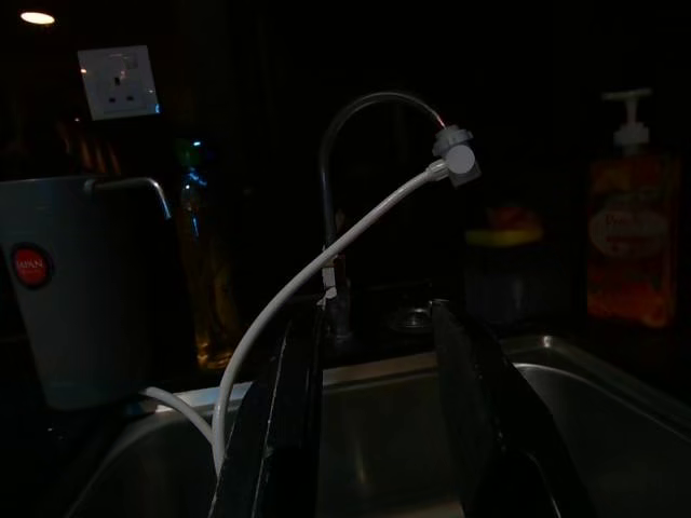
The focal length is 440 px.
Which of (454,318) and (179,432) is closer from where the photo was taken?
(454,318)

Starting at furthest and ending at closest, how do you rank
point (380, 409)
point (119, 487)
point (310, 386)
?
1. point (380, 409)
2. point (119, 487)
3. point (310, 386)

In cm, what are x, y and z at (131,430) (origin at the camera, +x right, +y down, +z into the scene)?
(-22.7, 19.2, 46.8)

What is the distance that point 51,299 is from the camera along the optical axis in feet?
1.49

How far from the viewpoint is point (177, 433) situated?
473mm

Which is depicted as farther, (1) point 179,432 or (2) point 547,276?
(2) point 547,276

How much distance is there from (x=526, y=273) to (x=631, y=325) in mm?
133

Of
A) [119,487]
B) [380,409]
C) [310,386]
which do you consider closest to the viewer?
[310,386]

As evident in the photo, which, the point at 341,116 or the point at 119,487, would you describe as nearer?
the point at 119,487

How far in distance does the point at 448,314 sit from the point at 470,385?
23 millimetres

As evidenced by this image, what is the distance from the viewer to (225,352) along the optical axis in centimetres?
54.6

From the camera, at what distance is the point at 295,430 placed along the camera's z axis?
6.6 cm

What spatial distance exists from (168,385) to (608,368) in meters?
0.50

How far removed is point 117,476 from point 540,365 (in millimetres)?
469

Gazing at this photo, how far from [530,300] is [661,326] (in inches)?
5.71

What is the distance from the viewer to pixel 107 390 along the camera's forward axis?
1.580 ft

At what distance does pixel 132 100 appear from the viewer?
0.58m

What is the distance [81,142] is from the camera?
582 mm

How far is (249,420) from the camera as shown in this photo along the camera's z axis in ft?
0.23

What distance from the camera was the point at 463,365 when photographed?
3.21 inches

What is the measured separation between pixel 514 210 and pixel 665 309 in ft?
0.67

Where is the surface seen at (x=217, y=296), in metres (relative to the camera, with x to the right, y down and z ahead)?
(-0.150, 0.053, 0.528)

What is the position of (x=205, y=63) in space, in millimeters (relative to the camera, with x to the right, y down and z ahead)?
(-181, -251, 581)
